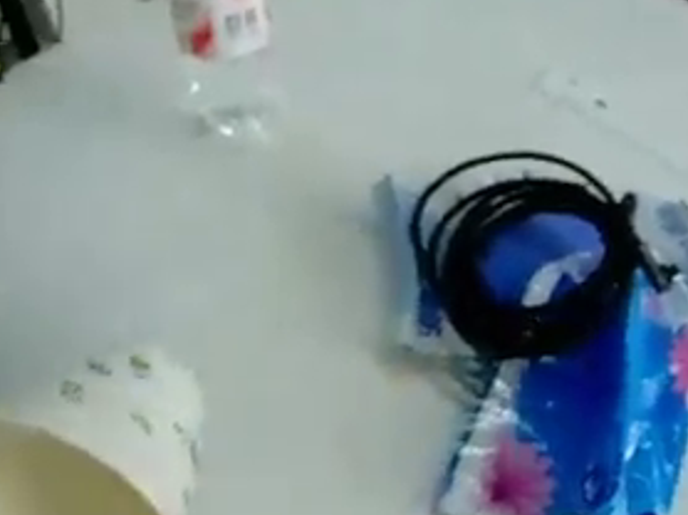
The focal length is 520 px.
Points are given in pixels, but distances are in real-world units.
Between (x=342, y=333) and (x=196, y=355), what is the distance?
0.070m

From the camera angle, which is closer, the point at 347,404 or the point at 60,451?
the point at 60,451

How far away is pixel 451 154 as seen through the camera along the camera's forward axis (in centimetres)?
34.1

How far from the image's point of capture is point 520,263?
0.850 feet

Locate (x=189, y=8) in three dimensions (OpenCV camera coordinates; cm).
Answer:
(-8.2, -15.2, 28.2)

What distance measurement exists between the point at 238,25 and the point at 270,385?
8.28 inches

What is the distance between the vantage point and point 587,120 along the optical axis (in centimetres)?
38.1

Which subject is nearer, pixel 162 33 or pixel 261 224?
pixel 261 224

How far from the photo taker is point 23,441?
0.094 metres

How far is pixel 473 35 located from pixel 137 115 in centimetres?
32.5

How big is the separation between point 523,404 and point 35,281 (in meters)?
0.264

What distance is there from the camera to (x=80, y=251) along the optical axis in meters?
0.280

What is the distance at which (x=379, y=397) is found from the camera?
0.736 ft

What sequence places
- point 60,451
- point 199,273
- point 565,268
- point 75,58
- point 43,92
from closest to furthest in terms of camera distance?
point 60,451, point 565,268, point 199,273, point 43,92, point 75,58

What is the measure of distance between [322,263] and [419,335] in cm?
6.9

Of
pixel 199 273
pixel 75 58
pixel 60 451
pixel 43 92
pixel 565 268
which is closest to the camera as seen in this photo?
pixel 60 451

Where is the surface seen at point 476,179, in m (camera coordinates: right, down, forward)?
(0.086, -0.049, 0.324)

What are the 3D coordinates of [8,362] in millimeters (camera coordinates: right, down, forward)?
(-171, 53, 226)

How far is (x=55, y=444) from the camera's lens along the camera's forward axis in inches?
3.74

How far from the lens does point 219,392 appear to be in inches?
8.76

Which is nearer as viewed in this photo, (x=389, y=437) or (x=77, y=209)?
(x=389, y=437)

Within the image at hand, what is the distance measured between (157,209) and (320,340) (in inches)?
5.37

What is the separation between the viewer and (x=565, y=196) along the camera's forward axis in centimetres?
25.1
